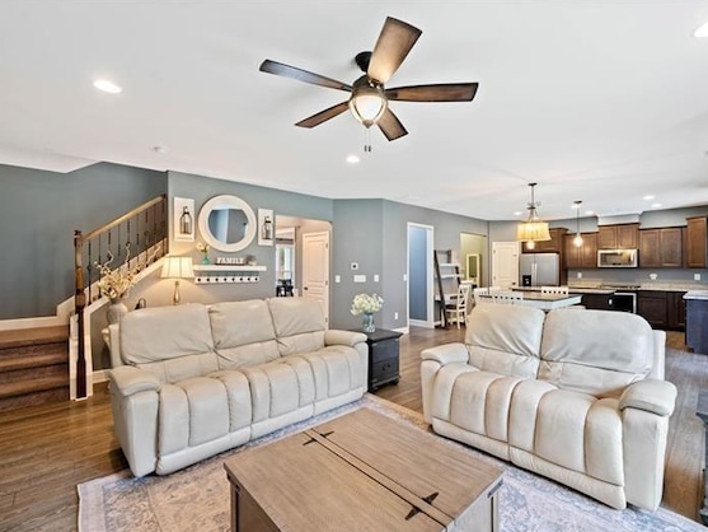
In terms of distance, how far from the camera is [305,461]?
1731mm

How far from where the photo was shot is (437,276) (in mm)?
8083

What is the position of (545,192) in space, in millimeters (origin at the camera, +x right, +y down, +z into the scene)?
(3333, -1265, 6043)

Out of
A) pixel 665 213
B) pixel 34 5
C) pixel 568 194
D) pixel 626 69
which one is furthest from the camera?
pixel 665 213

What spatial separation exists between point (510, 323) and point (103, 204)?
5.60 meters

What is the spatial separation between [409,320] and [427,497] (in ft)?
23.0

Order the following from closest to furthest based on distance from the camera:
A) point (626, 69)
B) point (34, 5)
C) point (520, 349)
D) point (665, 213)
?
point (34, 5), point (626, 69), point (520, 349), point (665, 213)

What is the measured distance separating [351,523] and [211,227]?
469 cm

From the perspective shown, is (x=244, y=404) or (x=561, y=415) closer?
(x=561, y=415)

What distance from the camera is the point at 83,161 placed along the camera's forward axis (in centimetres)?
490

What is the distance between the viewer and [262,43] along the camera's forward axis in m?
2.06

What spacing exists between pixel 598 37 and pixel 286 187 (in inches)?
181

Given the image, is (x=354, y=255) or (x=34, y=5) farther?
(x=354, y=255)

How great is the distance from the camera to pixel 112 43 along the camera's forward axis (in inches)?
81.2

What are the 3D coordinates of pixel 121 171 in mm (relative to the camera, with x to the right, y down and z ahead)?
(-3458, -1407, 5271)

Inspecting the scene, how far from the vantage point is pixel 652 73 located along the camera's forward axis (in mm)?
2278

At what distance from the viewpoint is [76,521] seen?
1959 mm

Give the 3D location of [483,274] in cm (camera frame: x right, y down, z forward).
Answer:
(376, 24, 1009)

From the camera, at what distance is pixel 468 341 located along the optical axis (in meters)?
3.27

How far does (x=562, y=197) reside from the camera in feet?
21.2

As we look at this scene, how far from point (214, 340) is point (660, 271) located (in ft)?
30.7

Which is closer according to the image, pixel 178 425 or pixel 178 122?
pixel 178 425

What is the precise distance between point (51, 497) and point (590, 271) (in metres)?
10.3
